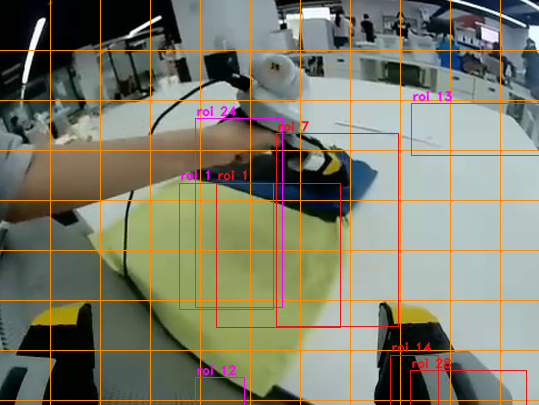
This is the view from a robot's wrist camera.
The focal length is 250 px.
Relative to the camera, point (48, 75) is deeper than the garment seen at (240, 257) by 2892 mm.
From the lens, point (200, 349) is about 210 mm away.
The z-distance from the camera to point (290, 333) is 219 mm.
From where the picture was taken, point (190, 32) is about 2655 mm away.
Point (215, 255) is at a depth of 313 mm.
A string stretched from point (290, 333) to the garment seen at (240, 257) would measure 123 mm.
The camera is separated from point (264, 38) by 2766 mm.
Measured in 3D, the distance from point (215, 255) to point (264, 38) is 3323 mm.
